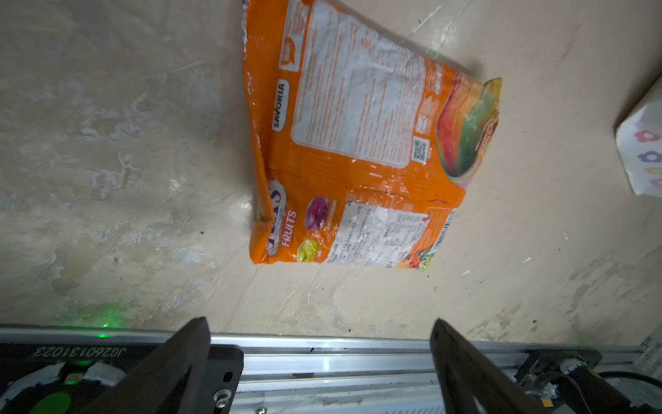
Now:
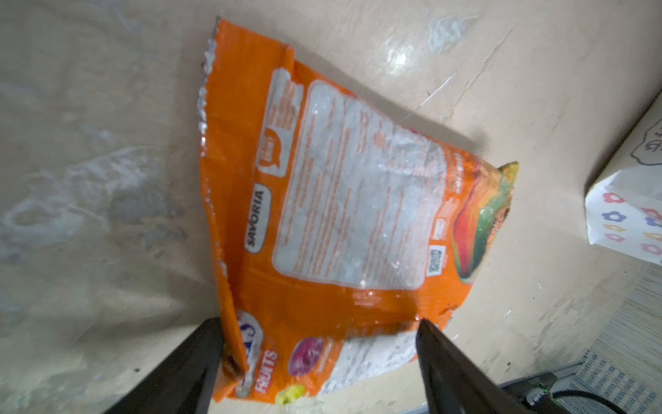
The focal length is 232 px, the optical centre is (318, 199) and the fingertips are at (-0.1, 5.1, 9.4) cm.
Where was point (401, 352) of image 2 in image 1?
[395, 231]
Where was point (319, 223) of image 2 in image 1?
[322, 102]
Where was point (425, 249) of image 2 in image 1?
[409, 136]
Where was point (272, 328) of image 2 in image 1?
[292, 191]
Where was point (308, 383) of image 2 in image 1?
[319, 240]
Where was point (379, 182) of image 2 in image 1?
[366, 74]
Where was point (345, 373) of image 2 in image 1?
[348, 236]
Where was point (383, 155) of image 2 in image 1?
[369, 54]
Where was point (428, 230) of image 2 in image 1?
[410, 121]
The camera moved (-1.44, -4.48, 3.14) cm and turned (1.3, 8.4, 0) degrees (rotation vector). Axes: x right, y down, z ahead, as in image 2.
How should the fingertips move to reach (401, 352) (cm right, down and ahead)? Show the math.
Match in image 1: (395, 231)
Lens distortion: small
With the camera's turn undone = (395, 231) rotated by (-1.3, -8.4, 0) degrees = (359, 235)
Shift in y = 235 - 352 = -117 px
Pixels from centre = 235 - 199 = 36 px
Depth = (focal length × move down - pixels from centre × move ahead) / shift = (232 × (-4.48) - 36 × 3.14) / (-117) = (-1039.36 - 113.04) / (-117) = -1152.4 / (-117) = 9.8 cm
Right of the camera ≈ 3.6 cm
Down from the camera ≈ 6.1 cm
From the fingertips = (right, down, depth) - fingertips = (3.6, 6.1, 9.8) - (-0.1, 5.1, 9.4) = (3.7, 1.0, 0.4) cm
Between the fingers? maybe
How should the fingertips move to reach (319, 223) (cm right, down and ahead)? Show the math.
Match in image 1: (322, 102)
Lens distortion: small, but non-square pixels can throw off triangulation
Depth by eye ≈ 7.5 cm
Right of the camera = (x - centre x) × depth / focal length = (319 - 318) × 7.5 / 232 = 0.0 cm
Down from the camera = (y - centre y) × depth / focal length = (223 - 199) × 7.5 / 232 = 0.8 cm
From the fingertips = (right, down, depth) - fingertips = (0.0, 0.8, 7.5) - (-0.1, 5.1, 9.4) = (0.1, -4.3, -1.9) cm
Between the fingers? no
